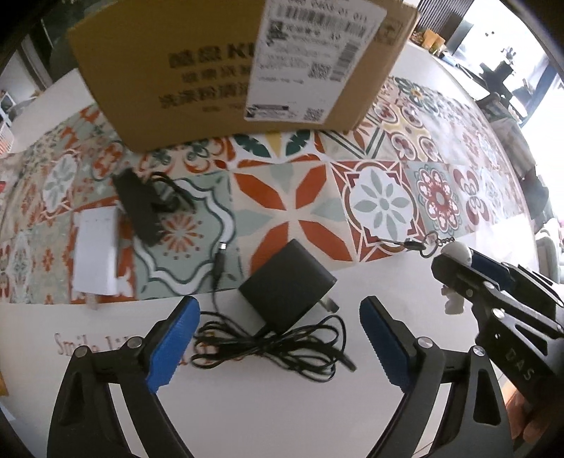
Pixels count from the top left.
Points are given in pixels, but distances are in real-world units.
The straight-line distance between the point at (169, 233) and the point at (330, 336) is 0.154 m.
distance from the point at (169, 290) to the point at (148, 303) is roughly 0.023 m
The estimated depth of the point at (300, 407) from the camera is 0.139 m.
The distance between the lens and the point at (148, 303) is 0.146 m.
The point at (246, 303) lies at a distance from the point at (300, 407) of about 0.101 m.
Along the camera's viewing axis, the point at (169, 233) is 0.161 m out.
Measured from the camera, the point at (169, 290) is 0.151 m away.
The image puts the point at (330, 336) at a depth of 0.156 m.
